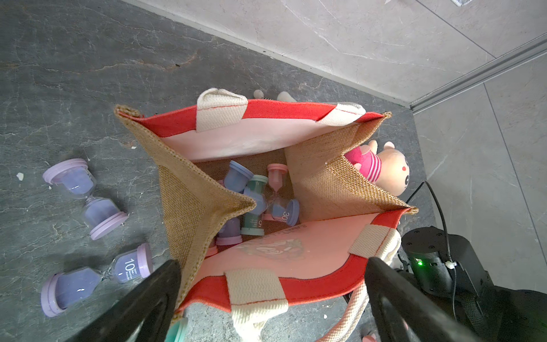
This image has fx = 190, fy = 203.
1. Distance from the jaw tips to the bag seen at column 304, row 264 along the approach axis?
approx. 63 mm
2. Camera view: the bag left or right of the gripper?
right
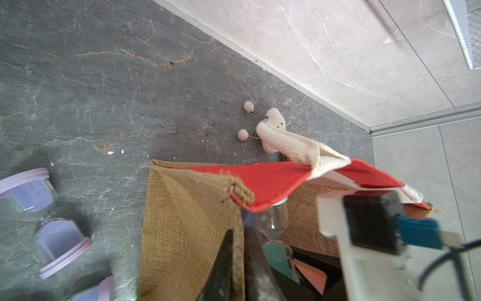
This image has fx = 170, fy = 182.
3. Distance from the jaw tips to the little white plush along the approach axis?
approx. 286 mm
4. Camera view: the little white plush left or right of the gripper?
right
